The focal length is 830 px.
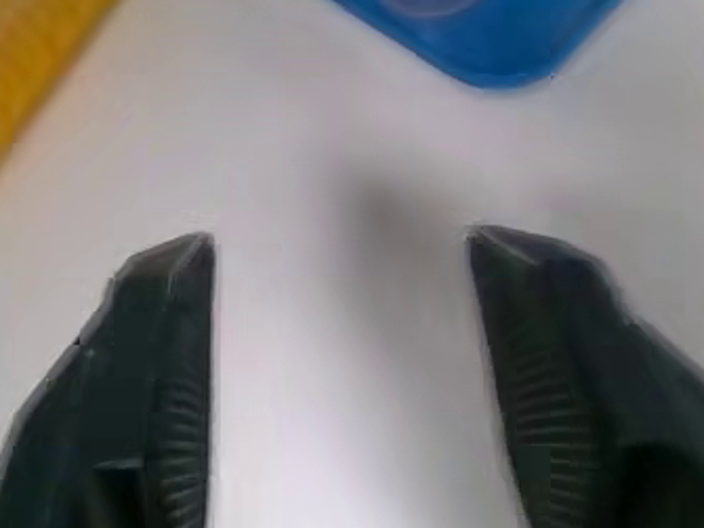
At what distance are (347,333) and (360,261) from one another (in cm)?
1.5

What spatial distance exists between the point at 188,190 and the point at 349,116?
0.037 meters

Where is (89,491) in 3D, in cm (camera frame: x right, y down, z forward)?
(-2.0, 1.7, 6.2)

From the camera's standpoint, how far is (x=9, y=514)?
59 mm

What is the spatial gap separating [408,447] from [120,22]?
11.8 cm

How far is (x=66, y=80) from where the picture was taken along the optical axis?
0.187 meters

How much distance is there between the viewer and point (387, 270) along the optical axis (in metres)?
0.160

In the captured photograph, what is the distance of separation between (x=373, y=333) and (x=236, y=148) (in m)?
0.050

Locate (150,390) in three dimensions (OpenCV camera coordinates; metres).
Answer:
(-0.017, 0.011, 0.069)

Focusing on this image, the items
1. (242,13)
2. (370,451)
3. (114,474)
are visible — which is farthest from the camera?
(242,13)

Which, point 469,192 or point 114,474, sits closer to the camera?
point 114,474

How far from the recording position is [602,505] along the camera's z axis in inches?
2.78

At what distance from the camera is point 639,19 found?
0.566 ft

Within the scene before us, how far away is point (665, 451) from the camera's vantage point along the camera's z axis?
0.225 feet

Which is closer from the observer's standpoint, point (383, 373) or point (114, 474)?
point (114, 474)

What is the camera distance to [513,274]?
90 mm

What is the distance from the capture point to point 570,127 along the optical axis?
16.6cm

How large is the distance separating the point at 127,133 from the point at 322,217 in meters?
0.050

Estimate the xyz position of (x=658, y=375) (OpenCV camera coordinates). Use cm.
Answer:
(2.6, 1.0, 7.4)

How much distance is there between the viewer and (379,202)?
165 mm

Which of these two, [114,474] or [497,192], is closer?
[114,474]

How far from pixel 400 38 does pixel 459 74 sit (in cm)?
1.5

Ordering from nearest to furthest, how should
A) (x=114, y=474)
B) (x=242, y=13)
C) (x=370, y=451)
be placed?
1. (x=114, y=474)
2. (x=370, y=451)
3. (x=242, y=13)
